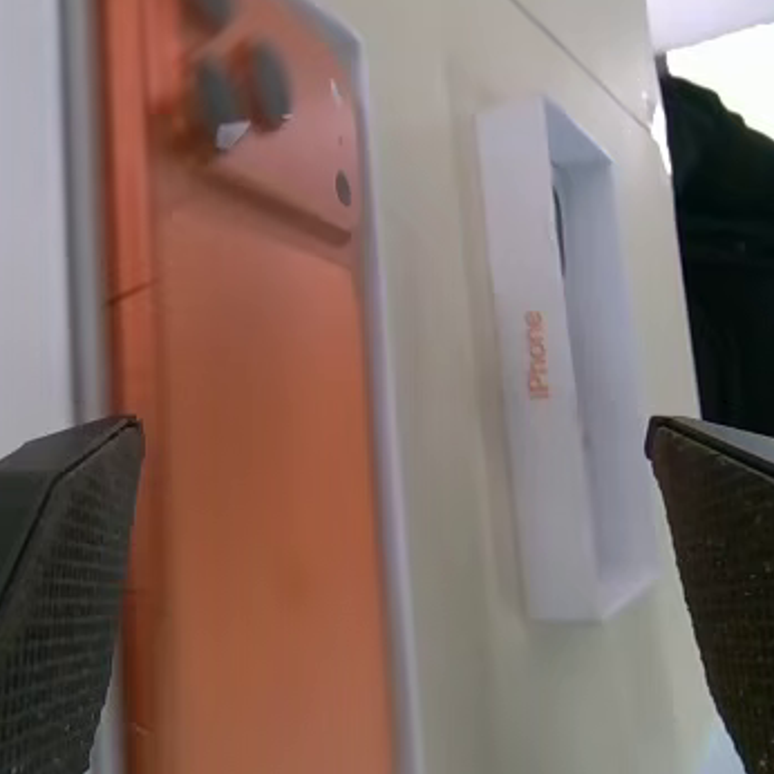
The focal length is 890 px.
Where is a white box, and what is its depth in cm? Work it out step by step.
Position in the image: (555, 341)
Endpoints: (543, 101), (595, 619)
Apparent span = sqrt((595 - 543)**2 + (619 - 101)**2) = 521 px
Physical span ~ 18.7 cm
Distance = focal length * physical span / apparent span = 890 * 18.7 / 521 = 31.9 cm
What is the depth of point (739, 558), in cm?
8.0
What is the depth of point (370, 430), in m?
0.19
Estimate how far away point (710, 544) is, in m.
0.09
